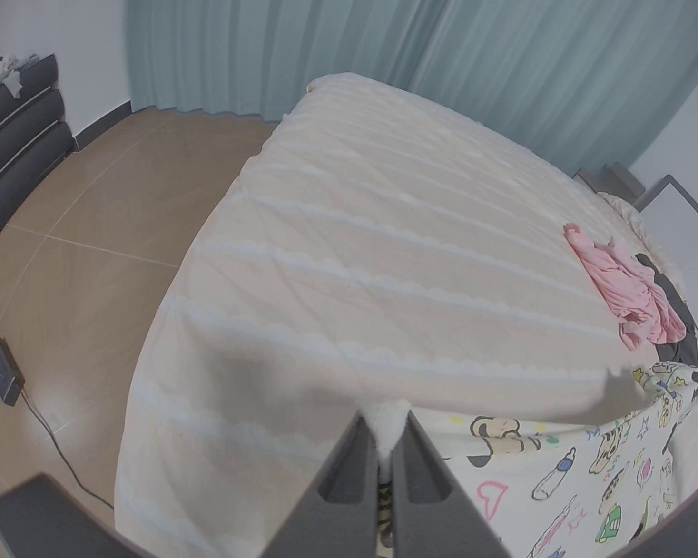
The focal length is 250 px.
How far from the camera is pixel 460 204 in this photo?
36.6 centimetres

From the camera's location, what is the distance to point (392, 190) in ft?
1.10

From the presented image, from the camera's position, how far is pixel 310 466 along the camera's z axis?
0.451ft

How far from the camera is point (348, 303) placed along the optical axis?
0.22 metres

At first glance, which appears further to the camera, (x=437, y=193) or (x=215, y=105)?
(x=215, y=105)

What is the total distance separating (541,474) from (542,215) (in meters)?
0.56

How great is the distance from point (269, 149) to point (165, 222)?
0.63 meters

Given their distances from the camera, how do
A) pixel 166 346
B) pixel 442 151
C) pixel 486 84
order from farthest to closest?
pixel 486 84 → pixel 442 151 → pixel 166 346

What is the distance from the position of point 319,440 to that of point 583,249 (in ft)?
1.96

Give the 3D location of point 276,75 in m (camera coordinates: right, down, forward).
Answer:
(-0.406, -1.039, 1.045)

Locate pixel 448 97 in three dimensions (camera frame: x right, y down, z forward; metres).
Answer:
(0.469, -0.908, 0.991)

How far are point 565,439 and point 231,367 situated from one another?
0.751 feet

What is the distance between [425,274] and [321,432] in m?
0.18

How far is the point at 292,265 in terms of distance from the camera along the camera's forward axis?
0.23 metres

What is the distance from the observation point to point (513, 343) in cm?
22.9

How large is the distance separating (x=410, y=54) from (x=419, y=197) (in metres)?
1.08

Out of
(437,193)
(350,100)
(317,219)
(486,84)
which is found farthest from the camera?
(486,84)

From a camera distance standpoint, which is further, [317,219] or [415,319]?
[317,219]

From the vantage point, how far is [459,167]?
0.46 m

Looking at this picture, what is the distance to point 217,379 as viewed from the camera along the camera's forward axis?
0.525 ft

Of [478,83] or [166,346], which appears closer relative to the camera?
[166,346]

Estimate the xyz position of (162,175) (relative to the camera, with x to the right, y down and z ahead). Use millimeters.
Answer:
(-781, -419, 861)

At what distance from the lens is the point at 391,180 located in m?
0.35
